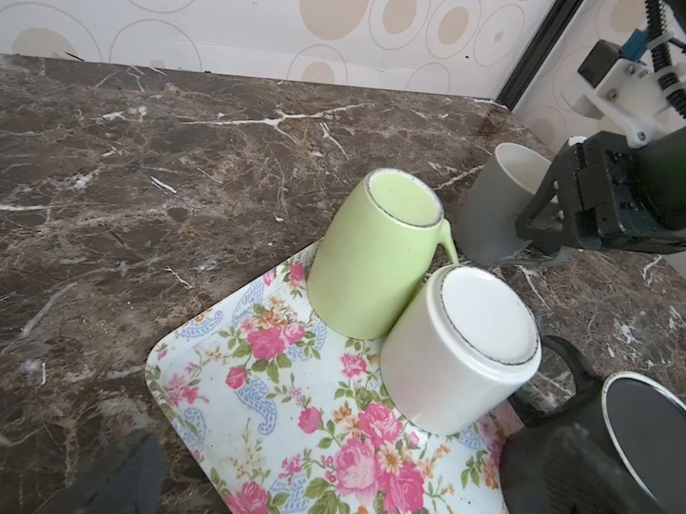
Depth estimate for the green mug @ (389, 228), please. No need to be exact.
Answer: 24 cm, roughly.
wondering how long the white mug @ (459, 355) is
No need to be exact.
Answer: Somewhere around 11 cm.
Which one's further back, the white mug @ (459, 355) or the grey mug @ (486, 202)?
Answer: It's the grey mug.
